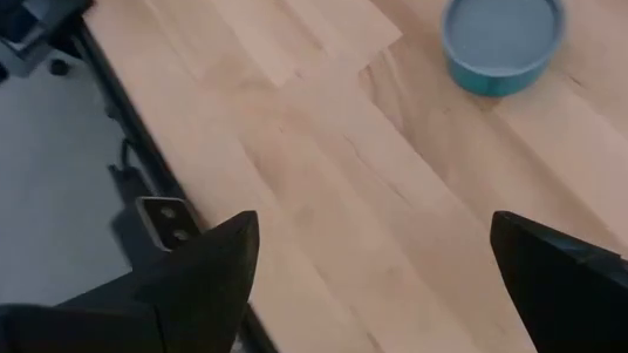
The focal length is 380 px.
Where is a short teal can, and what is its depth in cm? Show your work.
Location: (503, 20)
Edge pixels: (443, 32), (562, 32)
Apparent size = 562 - 443 = 119 px
Actual size ≈ 6.2 cm
Distance from the camera = focal length * actual size / apparent size = 380 * 6.2 / 119 = 19.8 cm
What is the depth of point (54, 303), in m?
1.30
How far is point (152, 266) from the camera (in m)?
0.07
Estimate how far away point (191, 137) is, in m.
0.29
